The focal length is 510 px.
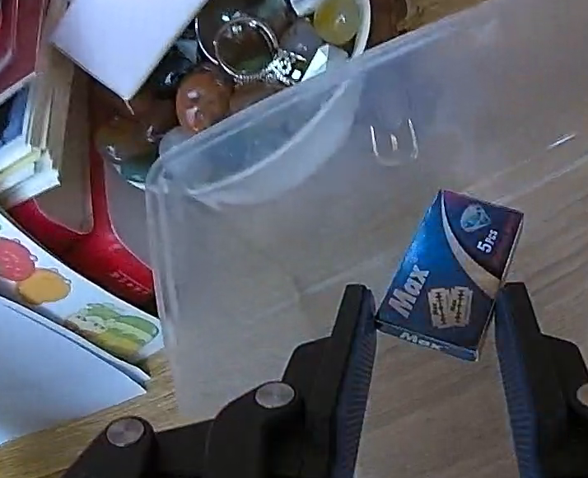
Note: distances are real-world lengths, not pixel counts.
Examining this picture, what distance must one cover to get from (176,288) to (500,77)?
101mm

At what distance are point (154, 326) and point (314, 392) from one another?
114mm

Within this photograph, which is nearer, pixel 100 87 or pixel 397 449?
pixel 397 449

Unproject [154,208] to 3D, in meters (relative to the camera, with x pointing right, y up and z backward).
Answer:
(-0.035, 0.007, -0.124)

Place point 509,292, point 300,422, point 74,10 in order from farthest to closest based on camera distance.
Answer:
point 74,10 → point 509,292 → point 300,422

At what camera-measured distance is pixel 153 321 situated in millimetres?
181

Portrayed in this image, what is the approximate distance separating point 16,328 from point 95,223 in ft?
0.15

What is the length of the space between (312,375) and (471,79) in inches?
3.49

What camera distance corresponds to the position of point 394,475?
0.14 m

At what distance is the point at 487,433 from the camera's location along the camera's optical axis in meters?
0.14

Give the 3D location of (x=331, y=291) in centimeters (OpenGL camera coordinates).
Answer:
(1.3, -1.8, -17.7)

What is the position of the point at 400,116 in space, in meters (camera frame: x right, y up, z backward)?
(0.031, 0.036, -0.143)

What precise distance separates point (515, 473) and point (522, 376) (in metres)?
0.07

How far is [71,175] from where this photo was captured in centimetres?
15.4

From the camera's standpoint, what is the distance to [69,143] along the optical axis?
159 mm

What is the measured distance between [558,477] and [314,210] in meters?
0.13

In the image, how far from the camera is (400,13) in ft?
0.68

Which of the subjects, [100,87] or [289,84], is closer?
[289,84]

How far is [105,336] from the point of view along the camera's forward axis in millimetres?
177

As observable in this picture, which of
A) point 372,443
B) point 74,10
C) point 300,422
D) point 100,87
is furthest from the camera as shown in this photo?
point 100,87

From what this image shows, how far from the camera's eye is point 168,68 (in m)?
0.17

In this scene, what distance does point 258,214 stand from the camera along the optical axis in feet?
0.56

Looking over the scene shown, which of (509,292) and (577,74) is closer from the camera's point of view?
(509,292)
